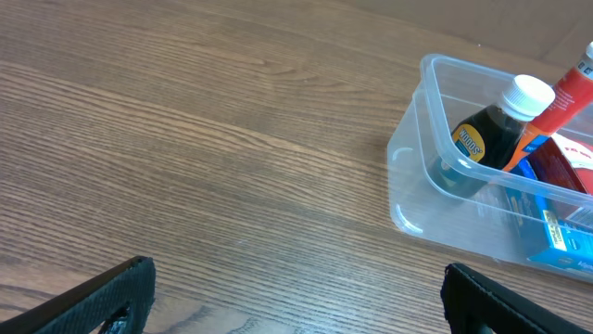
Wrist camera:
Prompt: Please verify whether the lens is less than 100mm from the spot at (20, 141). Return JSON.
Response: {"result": false}

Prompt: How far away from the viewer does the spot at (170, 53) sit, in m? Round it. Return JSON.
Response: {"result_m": 0.34}

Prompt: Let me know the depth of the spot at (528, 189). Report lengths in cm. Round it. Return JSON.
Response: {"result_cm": 18}

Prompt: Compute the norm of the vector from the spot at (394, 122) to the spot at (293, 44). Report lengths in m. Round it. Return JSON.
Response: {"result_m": 0.18}

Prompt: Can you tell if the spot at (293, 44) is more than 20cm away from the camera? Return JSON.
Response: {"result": true}

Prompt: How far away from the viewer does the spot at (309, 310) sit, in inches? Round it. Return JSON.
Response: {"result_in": 8}

